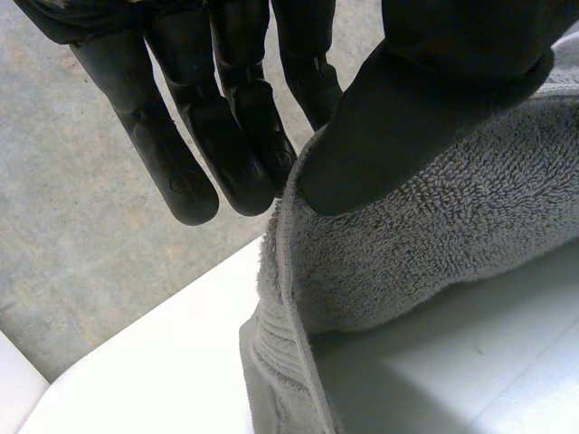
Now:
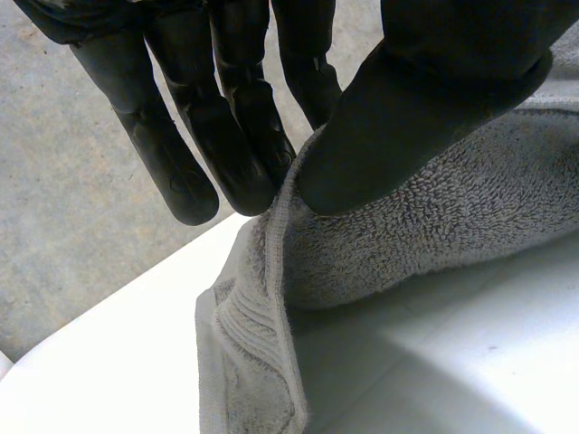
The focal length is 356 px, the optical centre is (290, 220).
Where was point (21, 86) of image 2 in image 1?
[62, 113]
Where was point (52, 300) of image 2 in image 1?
[86, 321]
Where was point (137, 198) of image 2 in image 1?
[170, 219]
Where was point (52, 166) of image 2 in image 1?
[90, 189]
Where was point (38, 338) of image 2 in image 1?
[73, 358]
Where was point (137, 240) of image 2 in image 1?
[169, 261]
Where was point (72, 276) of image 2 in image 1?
[106, 297]
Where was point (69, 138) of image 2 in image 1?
[105, 162]
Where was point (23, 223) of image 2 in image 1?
[61, 245]
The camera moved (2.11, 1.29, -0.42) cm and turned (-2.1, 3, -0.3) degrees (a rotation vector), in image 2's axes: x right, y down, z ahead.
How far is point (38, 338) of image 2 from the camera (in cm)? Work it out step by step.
In image 1: (73, 358)
Lens distortion: small
With the camera's turn undone = (73, 358) rotated by (2.1, -3, 0.3) degrees = (49, 346)
Parallax in x = 49 - 38 = 11 px
Pixels from centre = 49 - 290 = -241 px
Depth = (focal length * move right - pixels from centre * move ahead) / parallax = (356 * 2.11 - (-241) * (-0.42)) / 11 = (751.16 - 101.22) / 11 = 649.94 / 11 = 59.1 cm
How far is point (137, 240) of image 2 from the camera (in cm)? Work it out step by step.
In image 1: (169, 261)
Lens distortion: small
With the camera's turn undone = (169, 261) rotated by (2.1, -3, 0.3) degrees = (148, 248)
Parallax in x = 148 - 137 = 11 px
Pixels from centre = 148 - 290 = -142 px
Depth = (focal length * move right - pixels from centre * move ahead) / parallax = (356 * 2.11 - (-142) * (-0.42)) / 11 = (751.16 - 59.64) / 11 = 691.52 / 11 = 62.9 cm
